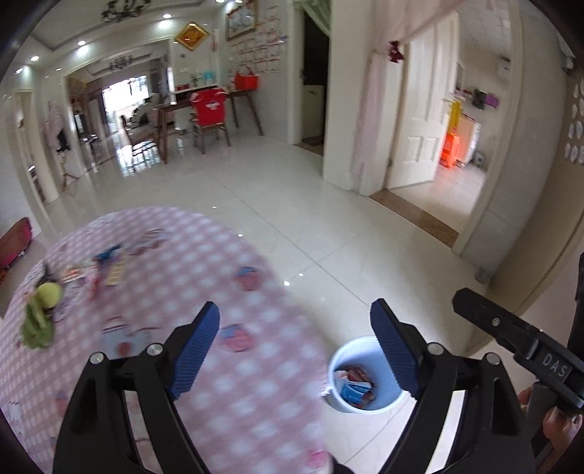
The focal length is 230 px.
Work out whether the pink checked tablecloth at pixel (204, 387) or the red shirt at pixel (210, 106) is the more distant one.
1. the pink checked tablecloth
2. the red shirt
2. the red shirt
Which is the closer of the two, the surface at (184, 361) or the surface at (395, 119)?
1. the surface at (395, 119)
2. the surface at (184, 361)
2. the surface at (184, 361)
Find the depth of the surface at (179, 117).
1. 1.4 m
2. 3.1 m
2. 3.1 m
